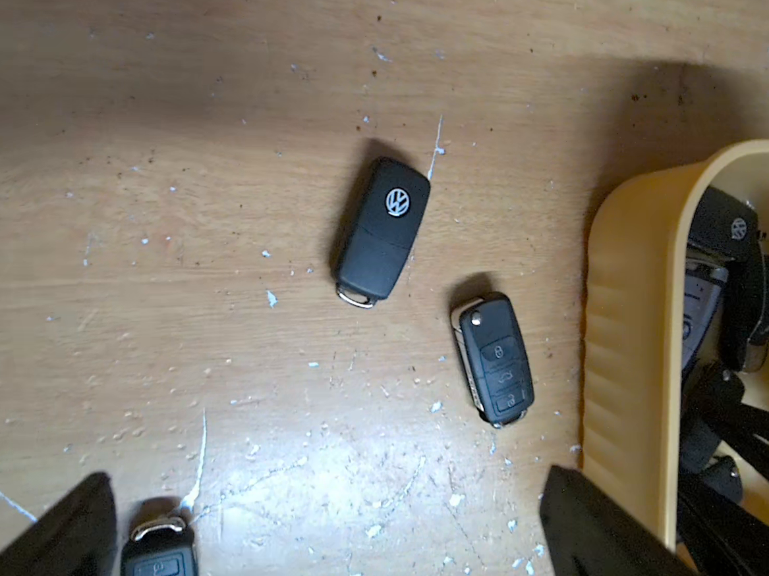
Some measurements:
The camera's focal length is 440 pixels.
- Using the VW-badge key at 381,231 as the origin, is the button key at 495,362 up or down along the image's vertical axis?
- Down.
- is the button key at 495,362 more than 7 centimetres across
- No.
